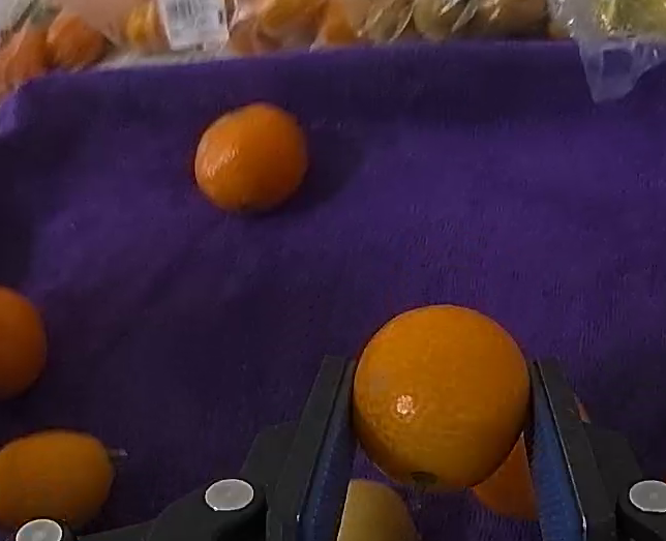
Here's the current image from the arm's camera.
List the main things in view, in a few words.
Orange and yellowish fruits, purple cloth, black gripper, plastic bags
Find the depth of the point at pixel column 48, row 478. Answer in a sentence.
The point at pixel column 48, row 478 sits about 15.6 cm away.
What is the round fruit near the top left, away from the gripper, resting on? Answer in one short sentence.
It is resting on a purple cloth.
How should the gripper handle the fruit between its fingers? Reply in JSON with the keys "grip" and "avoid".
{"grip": "gentle but firm, with even pressure on both sides", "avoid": "squeezing hard enough to bruise or split the peel"}
